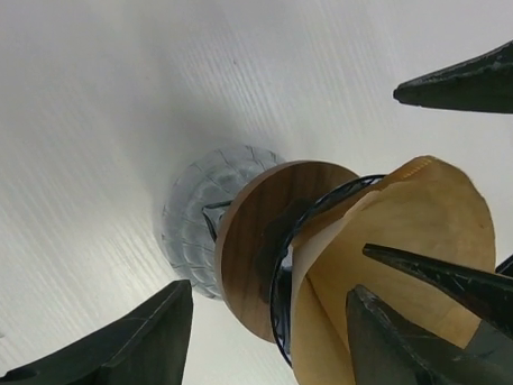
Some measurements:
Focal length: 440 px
### Still short of the light tan-brown paper coffee filter @ x=427, y=209 after the jaws advance 7 cm straight ahead? Return JSON.
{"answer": false}

### gripper axis vs the light tan-brown paper coffee filter @ x=427, y=209: inside 3.6 cm? Return JSON.
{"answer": false}

